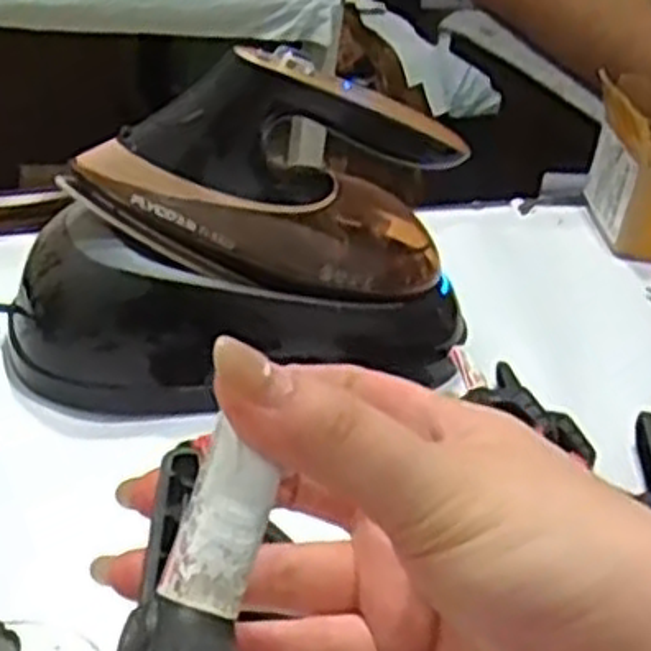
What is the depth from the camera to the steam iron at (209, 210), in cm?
64.9
